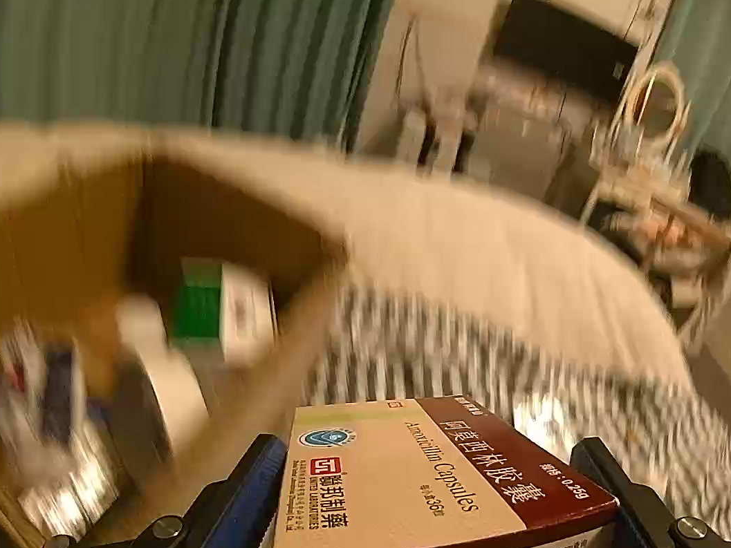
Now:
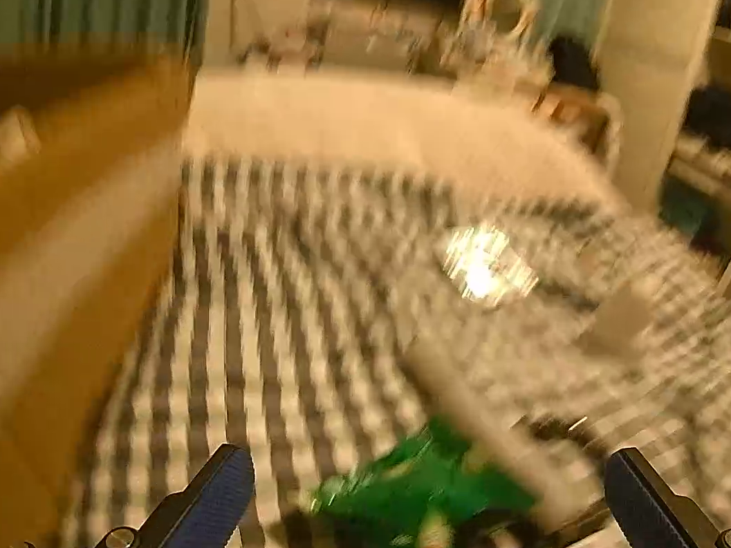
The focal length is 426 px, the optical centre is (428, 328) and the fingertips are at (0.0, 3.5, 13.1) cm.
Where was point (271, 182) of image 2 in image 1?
[399, 319]
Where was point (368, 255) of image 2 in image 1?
[459, 400]
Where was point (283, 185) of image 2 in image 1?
[408, 325]
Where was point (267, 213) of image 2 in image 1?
[390, 347]
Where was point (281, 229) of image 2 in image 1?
[398, 365]
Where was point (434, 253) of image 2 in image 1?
[511, 409]
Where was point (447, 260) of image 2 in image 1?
[515, 416]
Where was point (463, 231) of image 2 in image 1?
[533, 396]
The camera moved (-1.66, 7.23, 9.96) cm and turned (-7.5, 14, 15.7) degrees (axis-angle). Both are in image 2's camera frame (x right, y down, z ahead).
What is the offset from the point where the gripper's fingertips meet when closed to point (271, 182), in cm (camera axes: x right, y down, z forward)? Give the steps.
Match in image 1: (399, 319)
Lens distortion: too large to triangulate
Depth ~ 29.5 cm
Right of the camera ~ -11.9 cm
Down from the camera ~ -11.1 cm
From the fingertips = (right, down, depth) - fingertips = (-11.9, -11.1, 29.5) - (0.0, 3.5, 13.1) = (-11.9, -14.6, 16.4) cm
Would closing now pinch that exact spot? no
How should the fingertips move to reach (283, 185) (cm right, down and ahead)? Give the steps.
Match in image 1: (408, 325)
Lens distortion: too large to triangulate
Depth ~ 29.8 cm
Right of the camera ~ -11.0 cm
Down from the camera ~ -10.9 cm
From the fingertips = (right, down, depth) - fingertips = (-11.0, -10.9, 29.8) - (0.0, 3.5, 13.1) = (-11.0, -14.4, 16.7) cm
Would closing now pinch that exact spot? no
